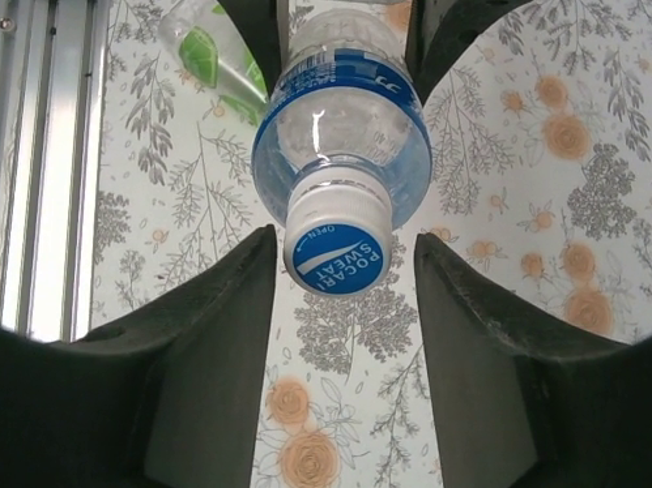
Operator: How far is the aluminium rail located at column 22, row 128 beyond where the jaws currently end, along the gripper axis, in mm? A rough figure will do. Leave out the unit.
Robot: 198
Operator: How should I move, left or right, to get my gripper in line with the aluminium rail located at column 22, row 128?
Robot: left
